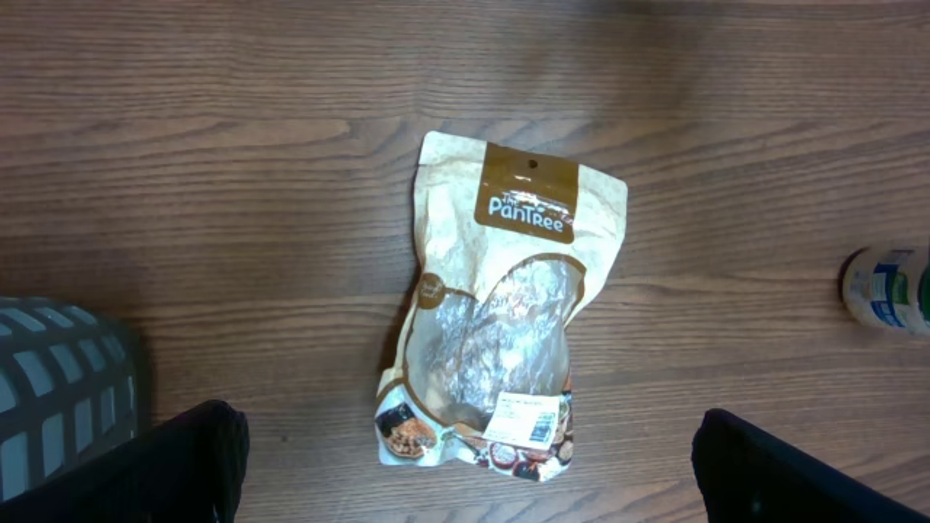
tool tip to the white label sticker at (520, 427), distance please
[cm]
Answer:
23.1
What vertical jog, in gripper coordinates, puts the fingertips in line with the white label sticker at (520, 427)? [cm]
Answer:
16.2 down
